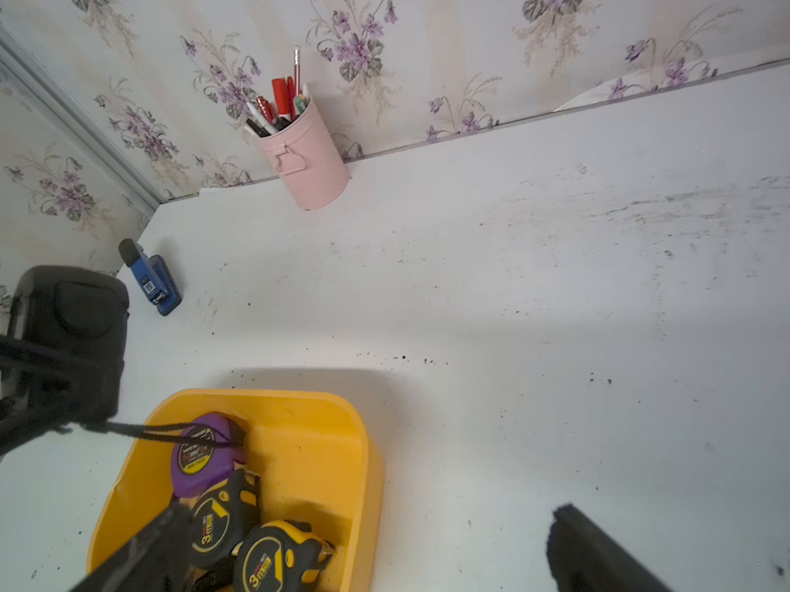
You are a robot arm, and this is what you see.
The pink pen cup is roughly 0.09 m across.
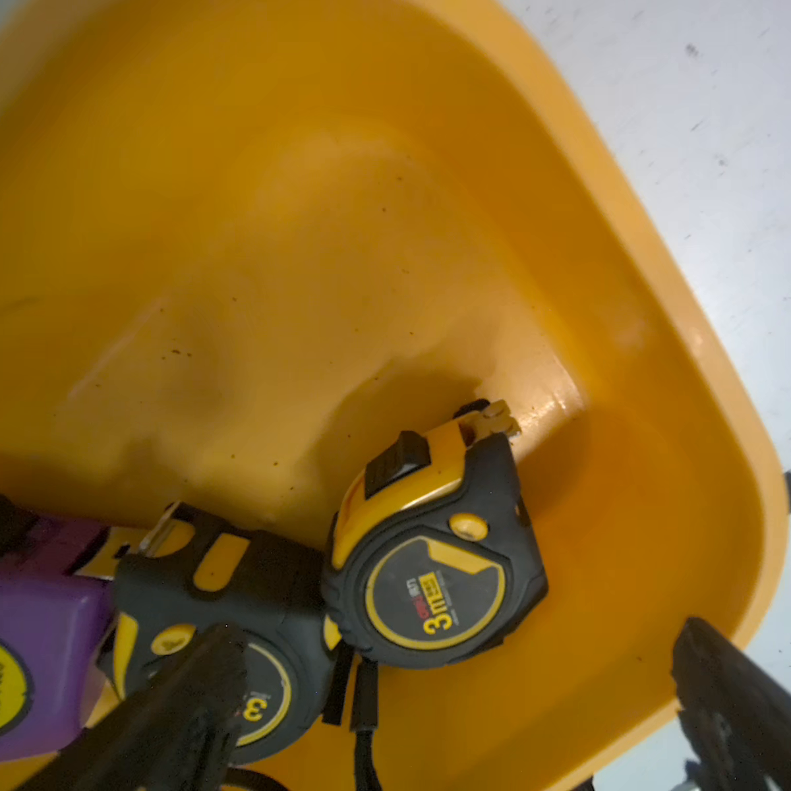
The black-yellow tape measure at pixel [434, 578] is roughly 0.06 m across.
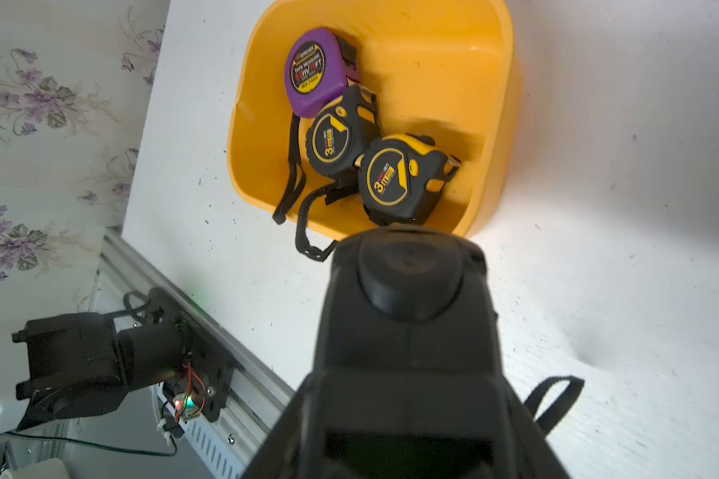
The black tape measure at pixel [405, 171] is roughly 0.06 m across.
